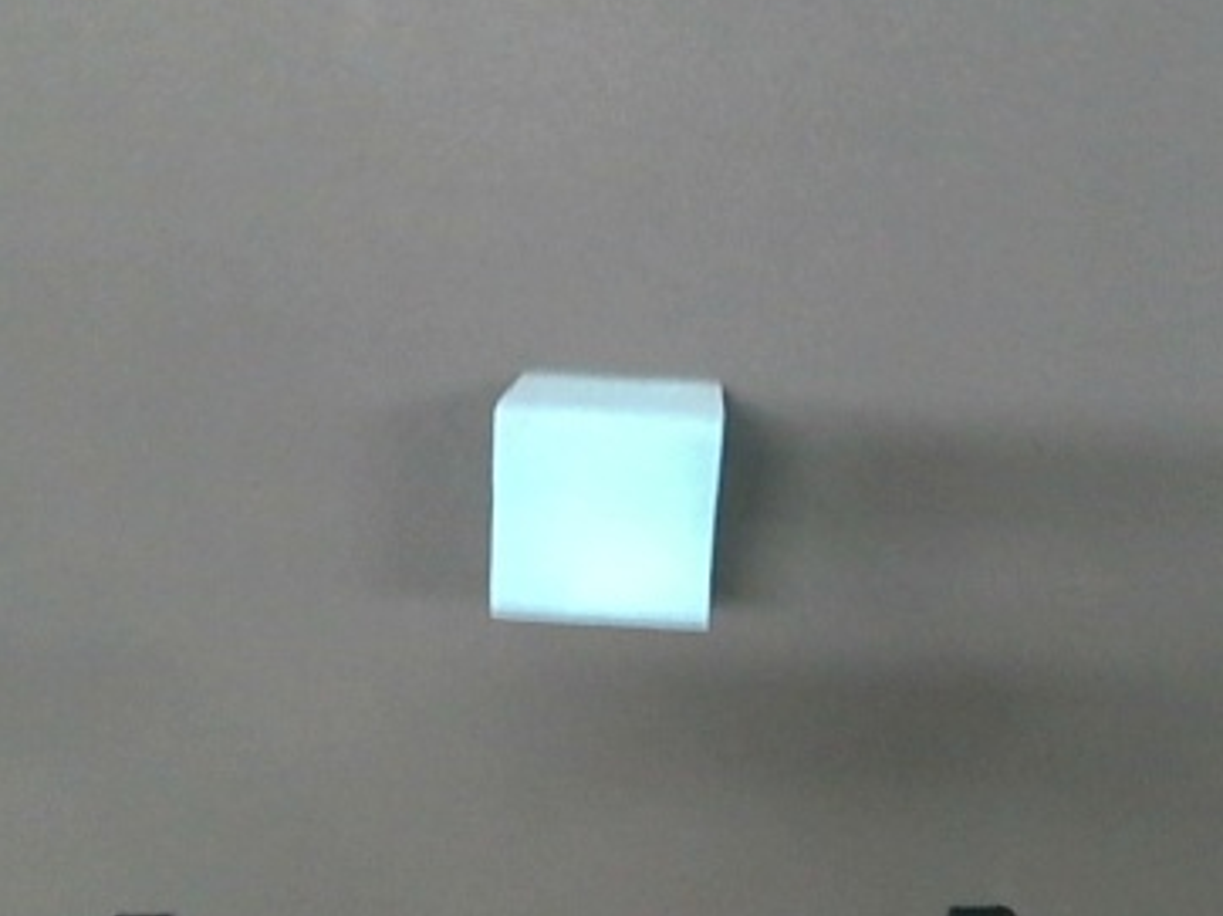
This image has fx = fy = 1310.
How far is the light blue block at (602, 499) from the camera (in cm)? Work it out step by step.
Physical size ≈ 5.8 cm
Edges: (494, 495), (713, 505)
Apparent size = √((713 - 494)² + (505 - 495)²) = 219 px
Distance = focal length × physical size / apparent size = 1310 × 5.8 / 219 = 34.7 cm
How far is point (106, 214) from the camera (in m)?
0.40
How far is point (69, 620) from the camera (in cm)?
43.6
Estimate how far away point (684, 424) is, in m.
0.34
